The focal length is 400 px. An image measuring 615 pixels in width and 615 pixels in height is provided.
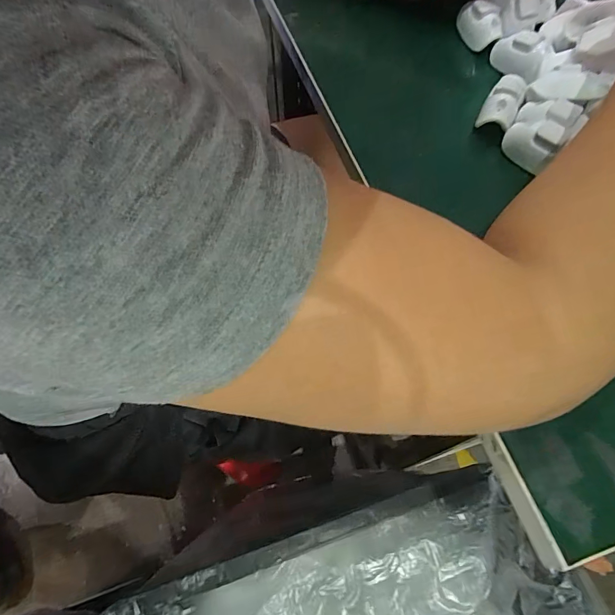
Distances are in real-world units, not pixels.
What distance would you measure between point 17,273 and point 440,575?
0.33 metres

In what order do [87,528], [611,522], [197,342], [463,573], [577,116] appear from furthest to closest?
1. [87,528]
2. [463,573]
3. [577,116]
4. [611,522]
5. [197,342]

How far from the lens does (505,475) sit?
196mm

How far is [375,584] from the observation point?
28.9 centimetres

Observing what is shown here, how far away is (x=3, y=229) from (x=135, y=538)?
999mm

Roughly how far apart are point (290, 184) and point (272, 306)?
3.2 centimetres

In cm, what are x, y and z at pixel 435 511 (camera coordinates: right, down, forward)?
(9.9, 15.8, 30.9)

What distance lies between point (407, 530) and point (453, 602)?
54mm

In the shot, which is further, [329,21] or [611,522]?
[329,21]

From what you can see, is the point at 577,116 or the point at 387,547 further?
the point at 387,547

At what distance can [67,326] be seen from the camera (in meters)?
0.08

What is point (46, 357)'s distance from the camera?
88 mm

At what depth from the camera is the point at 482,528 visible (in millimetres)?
305

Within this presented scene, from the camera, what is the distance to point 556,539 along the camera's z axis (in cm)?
17.5

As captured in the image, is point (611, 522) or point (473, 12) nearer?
point (611, 522)

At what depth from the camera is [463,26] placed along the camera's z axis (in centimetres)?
34.4

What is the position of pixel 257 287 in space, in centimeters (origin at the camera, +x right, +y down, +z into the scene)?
(-1.2, -0.5, 9.7)

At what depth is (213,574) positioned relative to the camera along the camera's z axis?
30.8 cm

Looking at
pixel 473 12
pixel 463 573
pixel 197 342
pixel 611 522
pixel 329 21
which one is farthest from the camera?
pixel 329 21

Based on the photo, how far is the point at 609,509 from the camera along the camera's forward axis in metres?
0.18

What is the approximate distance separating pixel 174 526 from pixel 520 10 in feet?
3.37

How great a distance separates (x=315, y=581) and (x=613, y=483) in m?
0.21

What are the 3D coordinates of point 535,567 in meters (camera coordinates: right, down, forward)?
(0.176, 0.201, 0.308)
